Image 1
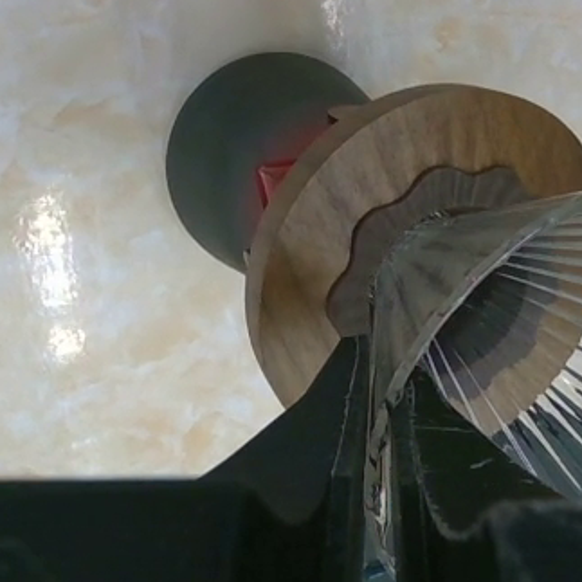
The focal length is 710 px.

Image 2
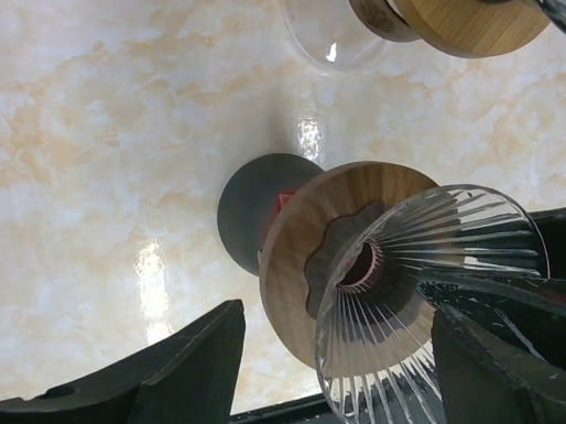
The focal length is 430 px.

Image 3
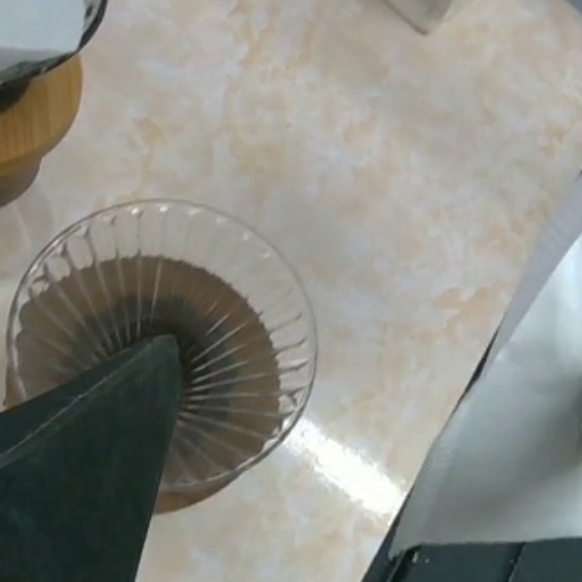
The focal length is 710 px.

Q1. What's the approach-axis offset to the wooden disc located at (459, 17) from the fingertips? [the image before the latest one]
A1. 10.5 cm

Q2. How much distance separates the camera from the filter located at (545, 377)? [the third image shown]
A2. 14.2 cm

